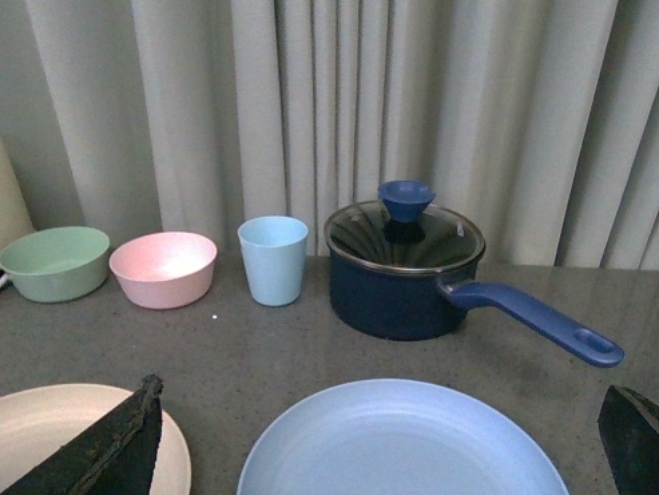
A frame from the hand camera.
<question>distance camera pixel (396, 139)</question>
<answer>roughly 62.3 centimeters</answer>
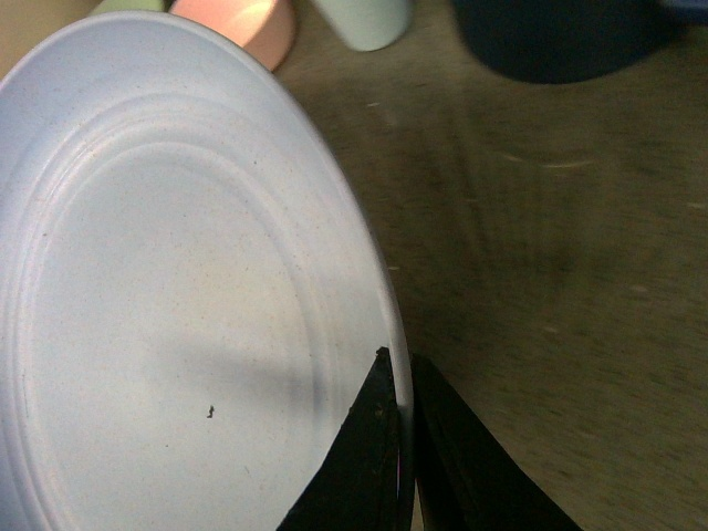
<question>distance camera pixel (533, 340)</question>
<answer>roughly 23.6 centimeters</answer>
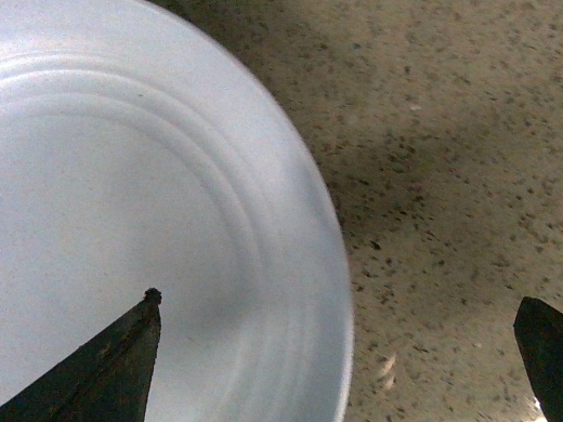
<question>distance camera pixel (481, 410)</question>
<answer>roughly 13.7 centimeters</answer>
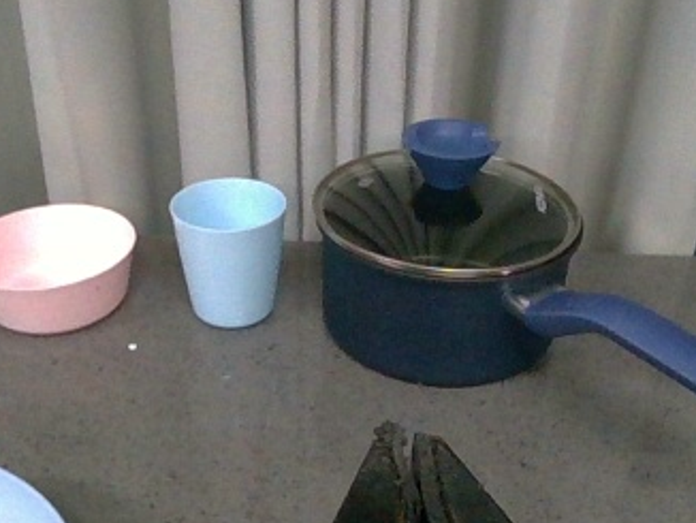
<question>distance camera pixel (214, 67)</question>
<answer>roughly 60.8 centimeters</answer>
